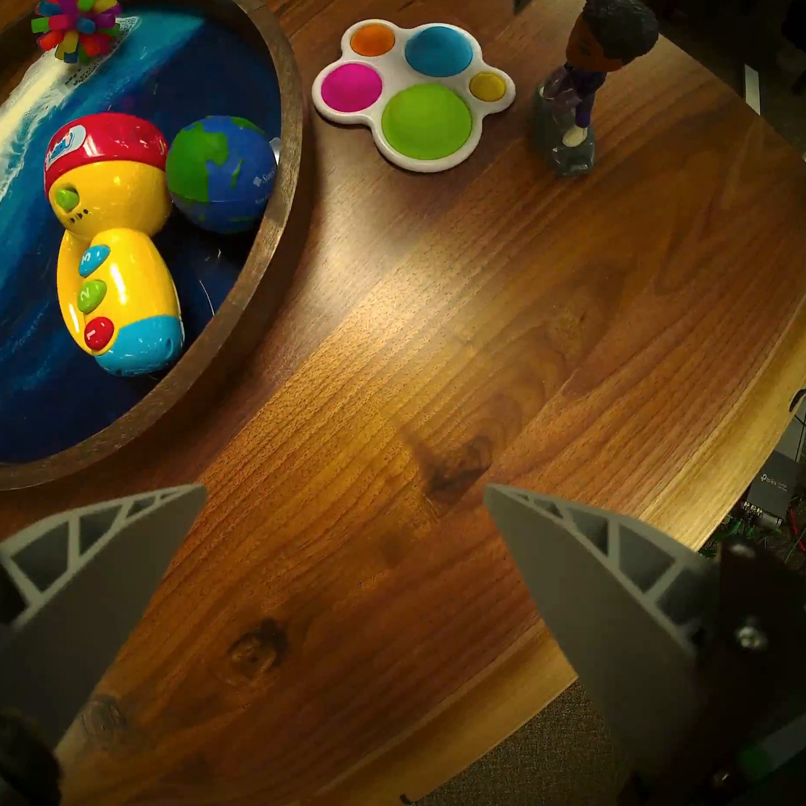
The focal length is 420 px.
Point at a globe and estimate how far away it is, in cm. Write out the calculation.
Location: (221, 172)
Edges: (211, 231), (230, 116)
Size in the image = √((230 - 211)² + (231 - 116)²) = 117 px
Physical size ≈ 6.3 cm
Depth = focal length · physical size / size in the image = 420 · 6.3 / 117 = 22.6 cm
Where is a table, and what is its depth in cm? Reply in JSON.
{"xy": [450, 366], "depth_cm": 25.5}
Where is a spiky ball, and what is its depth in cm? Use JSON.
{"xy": [75, 20], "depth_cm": 26.1}
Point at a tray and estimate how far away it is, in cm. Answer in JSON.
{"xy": [270, 282], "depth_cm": 24.1}
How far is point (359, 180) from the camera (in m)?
0.276
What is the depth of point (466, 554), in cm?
24.1
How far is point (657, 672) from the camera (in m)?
0.052
